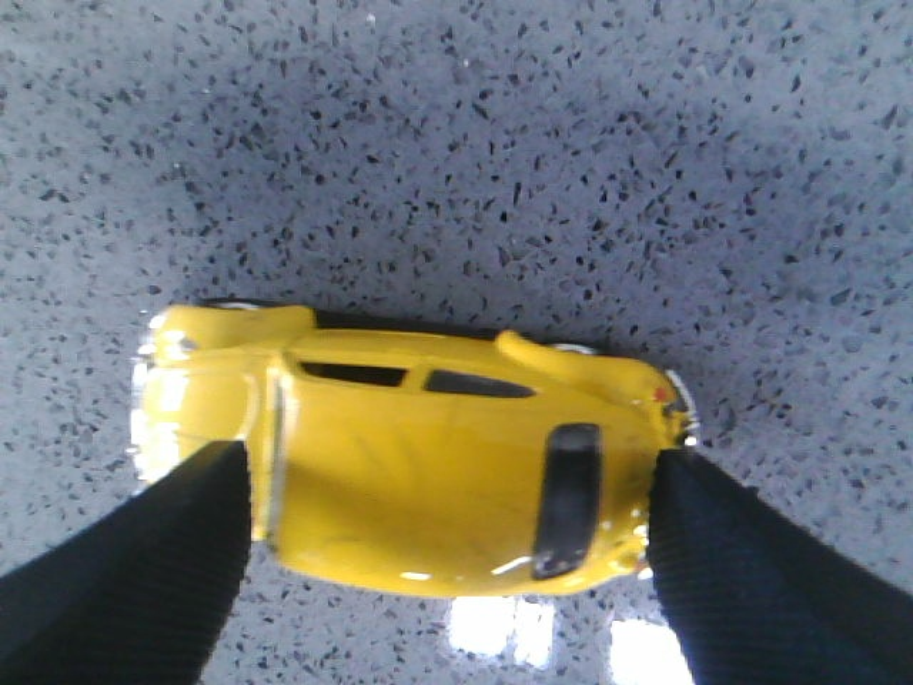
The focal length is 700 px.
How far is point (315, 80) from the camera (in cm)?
14.5
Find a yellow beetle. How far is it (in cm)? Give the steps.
Location: (430, 463)
Edges: (132, 422), (649, 485)
Size in the image = √((649 − 132)² + (485 − 422)²) = 521 px
Actual size ≈ 9.0 cm
Depth = focal length × actual size ÷ size in the image = 700 × 9.0 ÷ 521 = 12.1 cm
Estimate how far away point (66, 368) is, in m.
0.163
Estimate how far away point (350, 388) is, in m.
0.113
